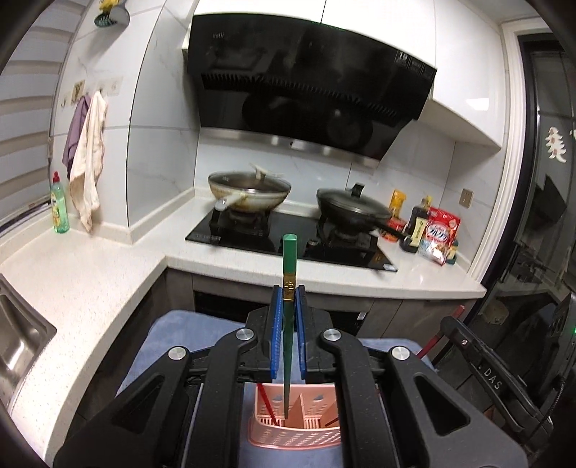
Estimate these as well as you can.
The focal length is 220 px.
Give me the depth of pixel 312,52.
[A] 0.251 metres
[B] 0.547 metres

B

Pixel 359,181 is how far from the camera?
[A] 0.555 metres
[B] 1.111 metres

B

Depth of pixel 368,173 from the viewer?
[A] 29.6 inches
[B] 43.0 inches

B

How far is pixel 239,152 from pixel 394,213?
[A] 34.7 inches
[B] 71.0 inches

A

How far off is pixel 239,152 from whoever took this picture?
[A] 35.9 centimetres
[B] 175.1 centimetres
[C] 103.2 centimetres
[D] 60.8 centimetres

C

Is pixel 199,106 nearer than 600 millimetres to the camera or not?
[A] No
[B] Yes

A

